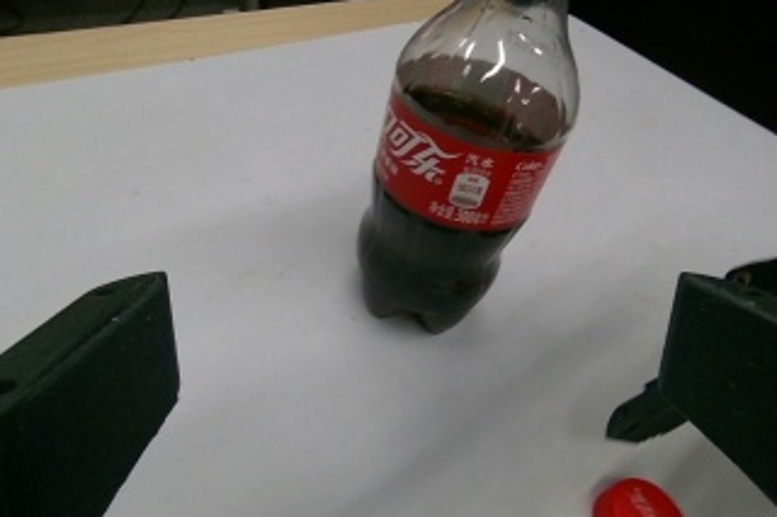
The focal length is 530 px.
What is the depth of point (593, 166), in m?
0.344
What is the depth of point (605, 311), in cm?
25.6
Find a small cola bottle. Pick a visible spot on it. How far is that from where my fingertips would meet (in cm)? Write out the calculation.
Where the fingertips would meet: pixel (431, 319), depth: about 11.2 cm
Small cola bottle: pixel (484, 91), depth: about 15.0 cm
Forward = object depth - fingertip depth = 15.0 - 11.2 = 3.8 cm
Right of the fingertips: about 1.9 cm
Down from the fingertips: about -6.3 cm
Total distance = sqrt(forward^2 + right^2 + down^2) = sqrt(3.8^2 + 1.9^2 + (-6.3)^2) = 7.6 cm
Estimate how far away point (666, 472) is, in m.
0.204
